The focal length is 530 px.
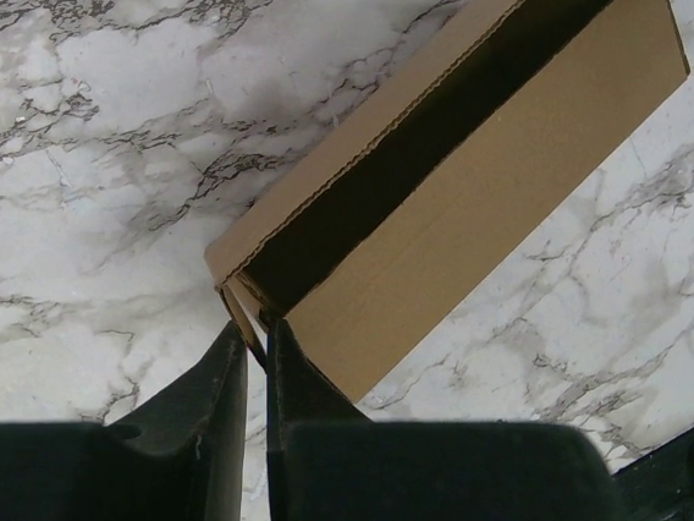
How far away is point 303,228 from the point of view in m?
0.193

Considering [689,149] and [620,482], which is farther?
[620,482]

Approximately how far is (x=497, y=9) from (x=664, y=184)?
0.229m

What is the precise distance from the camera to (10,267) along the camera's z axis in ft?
0.696

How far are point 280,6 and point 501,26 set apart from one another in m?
0.096

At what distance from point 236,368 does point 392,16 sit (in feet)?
0.683

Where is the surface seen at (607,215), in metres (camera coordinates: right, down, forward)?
(0.158, -0.027, 0.344)

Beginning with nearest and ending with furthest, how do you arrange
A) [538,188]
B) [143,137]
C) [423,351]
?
[538,188] < [143,137] < [423,351]

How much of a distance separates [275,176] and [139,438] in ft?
0.648

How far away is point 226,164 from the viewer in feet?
0.788

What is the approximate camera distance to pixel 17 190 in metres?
0.206

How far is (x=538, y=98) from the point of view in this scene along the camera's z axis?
181 millimetres

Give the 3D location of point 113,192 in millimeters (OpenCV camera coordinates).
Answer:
(-103, -30, 222)

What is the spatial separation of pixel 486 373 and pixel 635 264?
0.124 m

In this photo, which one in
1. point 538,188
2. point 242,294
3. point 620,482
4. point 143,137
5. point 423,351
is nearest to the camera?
point 242,294

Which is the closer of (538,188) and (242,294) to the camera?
(242,294)

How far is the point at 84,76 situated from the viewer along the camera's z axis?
0.207 metres

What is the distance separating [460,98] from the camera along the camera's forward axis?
0.673ft

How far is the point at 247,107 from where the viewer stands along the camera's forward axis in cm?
23.8

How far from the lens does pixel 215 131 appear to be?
23.4 cm

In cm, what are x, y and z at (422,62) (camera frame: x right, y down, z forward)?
(2.6, -7.1, 19.5)

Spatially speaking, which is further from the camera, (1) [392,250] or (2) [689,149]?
(2) [689,149]

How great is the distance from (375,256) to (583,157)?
8.6cm
